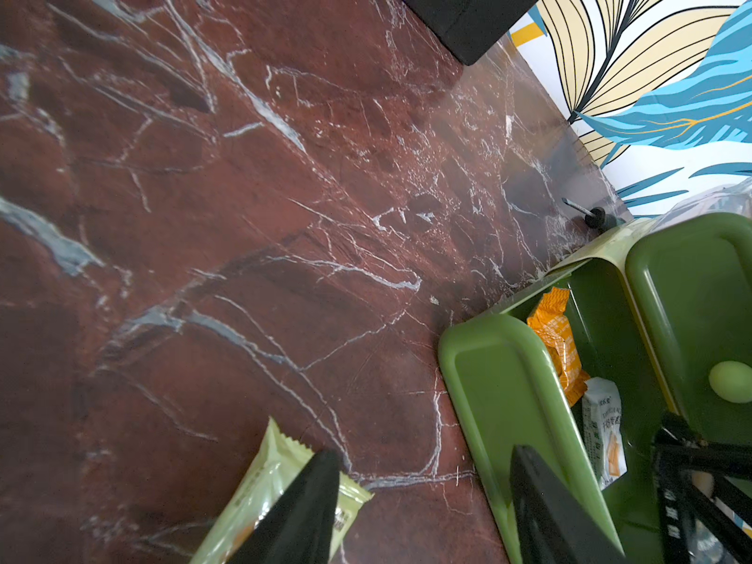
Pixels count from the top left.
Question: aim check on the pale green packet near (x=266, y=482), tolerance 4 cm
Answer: No.

